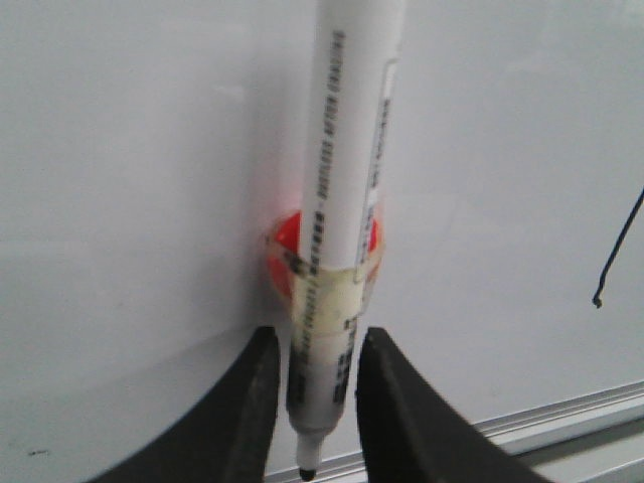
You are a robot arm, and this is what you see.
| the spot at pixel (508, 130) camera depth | 0.14 m. |
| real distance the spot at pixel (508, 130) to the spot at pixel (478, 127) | 0.01 m. |
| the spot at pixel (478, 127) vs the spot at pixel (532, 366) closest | The spot at pixel (478, 127). |
